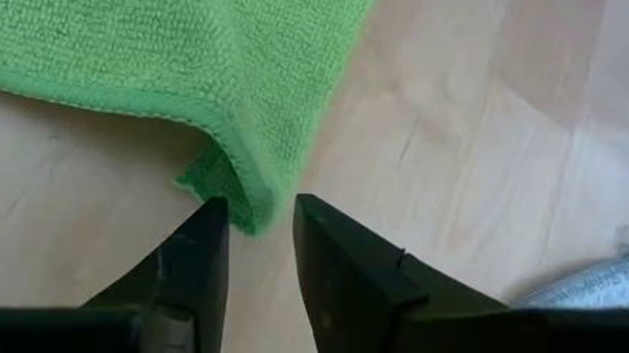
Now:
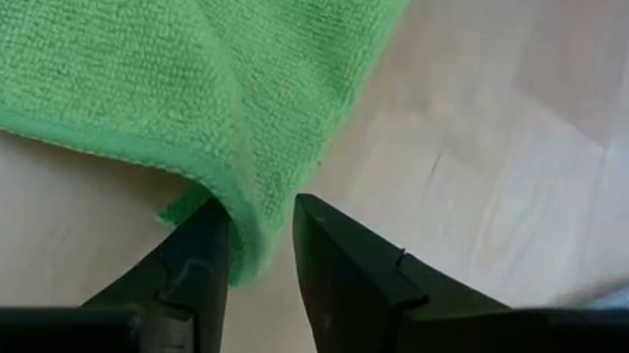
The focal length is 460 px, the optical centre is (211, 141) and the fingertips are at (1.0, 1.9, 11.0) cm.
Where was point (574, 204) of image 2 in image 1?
[540, 188]
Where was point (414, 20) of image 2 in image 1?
[389, 1]
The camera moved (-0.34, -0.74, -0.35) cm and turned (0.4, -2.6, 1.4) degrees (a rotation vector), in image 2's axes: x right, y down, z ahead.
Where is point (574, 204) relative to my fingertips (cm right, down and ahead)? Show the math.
Same point in image 1: (540, 188)
Lens distortion: small
With the camera's turn undone = (540, 188) rotated by (-0.4, 2.6, -1.4) degrees = (574, 184)
Disparity in y = 184 - 204 = -20 px
Pixels from centre = 184 - 141 = 43 px
Depth = (focal length · move down - pixels from centre · move ahead) / disparity = (460 · (-0.74) - 43 · (-0.35)) / (-20) = (-340.4 - (-15.05)) / (-20) = -325.35 / (-20) = 16.3 cm
Right of the camera ≈ 13.1 cm
Down from the camera ≈ 2.3 cm
Offset = (right, down, depth) - fingertips = (13.1, 2.3, 16.3) - (1.0, 1.9, 11.0) = (12.1, 0.4, 5.3) cm
Would closing now pinch that exact spot? no
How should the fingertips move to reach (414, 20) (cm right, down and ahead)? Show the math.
Same point in image 1: (389, 1)
Lens distortion: small
With the camera's turn undone = (389, 1) rotated by (-0.4, 2.6, -1.4) degrees = (410, -3)
Disparity in y = -3 - 20 = -23 px
Pixels from centre = -3 - 141 = -144 px
Depth = (focal length · move down - pixels from centre · move ahead) / disparity = (460 · (-0.74) - (-144) · (-0.35)) / (-23) = (-340.4 - 50.4) / (-23) = -390.8 / (-23) = 17.0 cm
Right of the camera = (x - centre x) · depth / focal length = (414 - 211) · 17.0 / 460 = 7.5 cm
Down from the camera = (y - centre y) · depth / focal length = (20 - 141) · 17.0 / 460 = -4.5 cm
Offset = (right, down, depth) - fingertips = (7.5, -4.5, 17.0) - (1.0, 1.9, 11.0) = (6.5, -6.4, 6.0) cm
Would closing now pinch that exact spot? no
